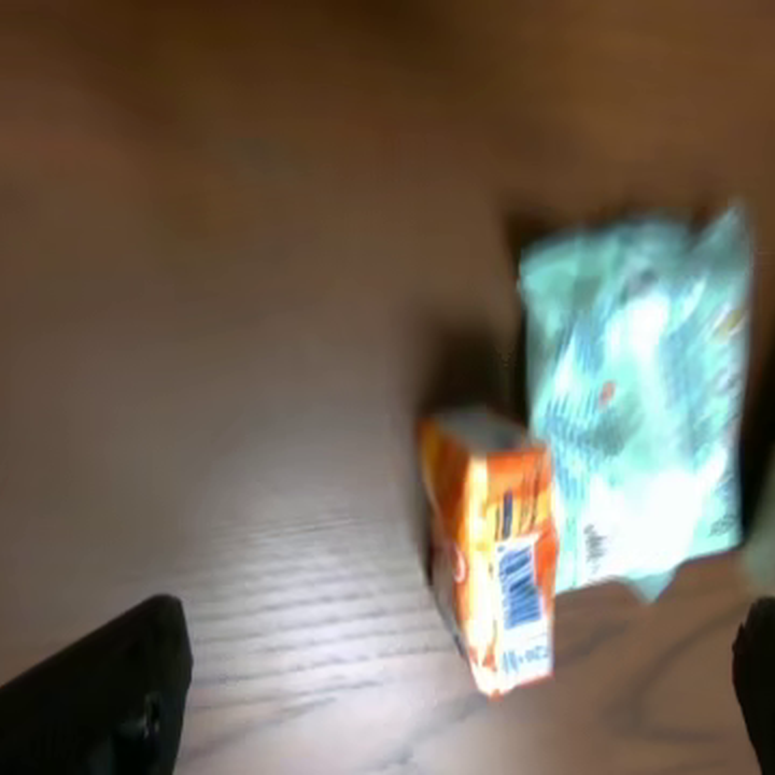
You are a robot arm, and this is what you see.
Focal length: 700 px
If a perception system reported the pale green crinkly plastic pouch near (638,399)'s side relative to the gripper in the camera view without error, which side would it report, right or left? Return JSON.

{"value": "right"}

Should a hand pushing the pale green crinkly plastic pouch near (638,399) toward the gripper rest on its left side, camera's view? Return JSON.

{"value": "no"}

